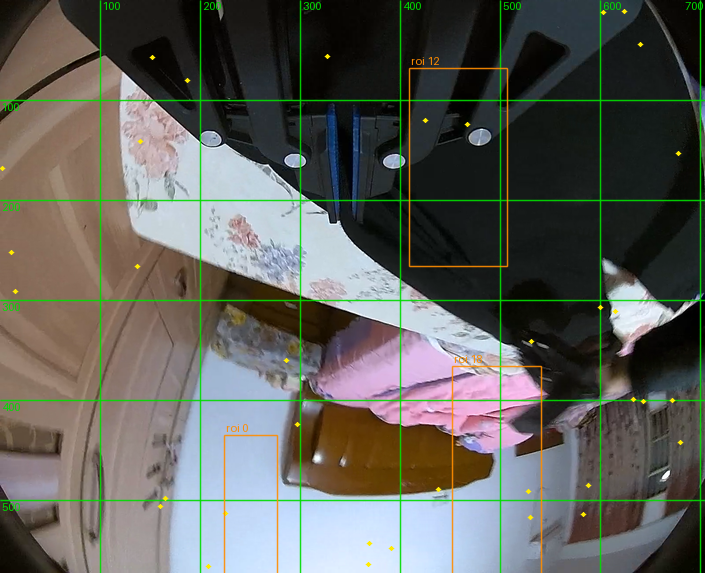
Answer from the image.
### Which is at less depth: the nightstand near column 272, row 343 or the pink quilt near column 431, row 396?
pink quilt

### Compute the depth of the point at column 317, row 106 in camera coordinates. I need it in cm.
6

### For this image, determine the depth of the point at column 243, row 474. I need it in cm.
116

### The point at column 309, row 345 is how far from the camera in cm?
133

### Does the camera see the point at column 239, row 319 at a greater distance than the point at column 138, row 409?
Yes.

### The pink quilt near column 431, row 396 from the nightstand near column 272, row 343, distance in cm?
77

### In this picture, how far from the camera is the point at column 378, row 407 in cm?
126

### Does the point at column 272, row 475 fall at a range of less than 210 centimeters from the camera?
Yes.

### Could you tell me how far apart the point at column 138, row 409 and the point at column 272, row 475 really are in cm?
113

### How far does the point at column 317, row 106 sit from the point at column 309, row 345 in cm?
134

